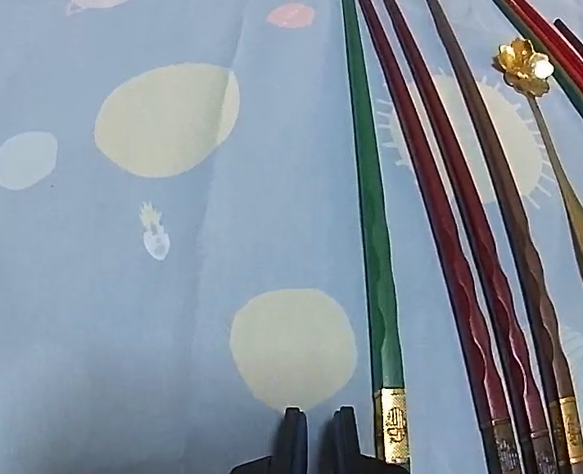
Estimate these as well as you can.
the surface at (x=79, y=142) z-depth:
0.16 metres
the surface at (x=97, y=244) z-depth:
0.14 metres
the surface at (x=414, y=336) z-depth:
0.14 metres
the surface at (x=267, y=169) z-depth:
0.16 metres
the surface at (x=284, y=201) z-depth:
0.15 metres
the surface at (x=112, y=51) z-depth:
0.18 metres
